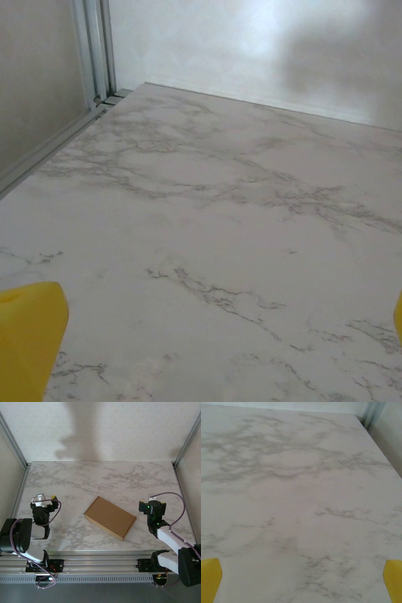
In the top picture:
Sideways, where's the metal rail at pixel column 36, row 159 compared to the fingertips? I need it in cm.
Left: 20.7 cm.

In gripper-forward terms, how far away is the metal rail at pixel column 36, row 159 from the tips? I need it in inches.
9.7 in.

